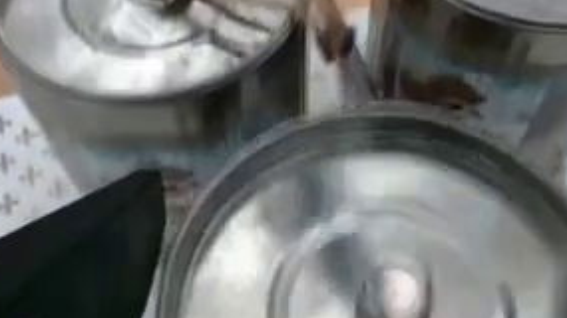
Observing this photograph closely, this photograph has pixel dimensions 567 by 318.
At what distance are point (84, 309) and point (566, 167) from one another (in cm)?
18.2

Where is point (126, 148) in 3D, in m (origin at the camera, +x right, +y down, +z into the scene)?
(-0.034, -0.003, 0.145)

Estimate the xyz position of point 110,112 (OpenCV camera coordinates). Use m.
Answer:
(-0.035, -0.010, 0.134)

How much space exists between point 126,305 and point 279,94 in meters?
0.06

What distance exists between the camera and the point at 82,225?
0.283ft

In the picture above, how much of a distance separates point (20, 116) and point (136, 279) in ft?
0.50

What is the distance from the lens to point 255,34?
0.436ft

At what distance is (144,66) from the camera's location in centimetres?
13.2

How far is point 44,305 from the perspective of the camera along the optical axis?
75 mm

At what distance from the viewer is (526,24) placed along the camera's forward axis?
138 millimetres

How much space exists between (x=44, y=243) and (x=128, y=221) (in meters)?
0.02

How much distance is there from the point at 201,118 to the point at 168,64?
0.01 meters

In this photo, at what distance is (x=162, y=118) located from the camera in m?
0.13

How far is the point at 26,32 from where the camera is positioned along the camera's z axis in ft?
0.46

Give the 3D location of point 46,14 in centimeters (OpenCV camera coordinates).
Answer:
(-5.1, -3.1, 14.0)

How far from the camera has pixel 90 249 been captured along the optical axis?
0.09 meters

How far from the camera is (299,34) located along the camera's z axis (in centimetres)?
14.0
